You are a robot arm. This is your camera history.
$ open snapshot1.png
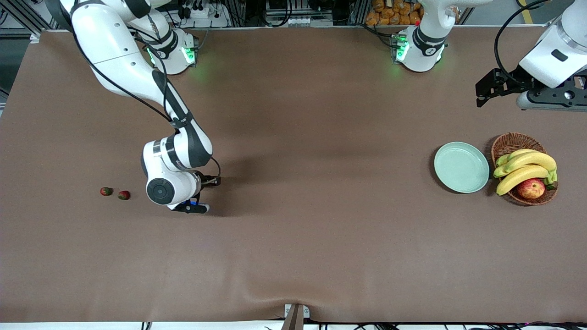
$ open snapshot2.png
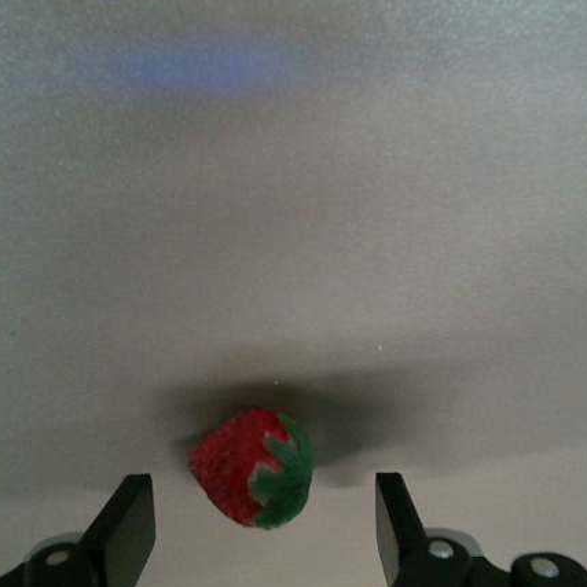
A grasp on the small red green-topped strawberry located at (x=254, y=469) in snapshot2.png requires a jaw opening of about 1.2 inches.
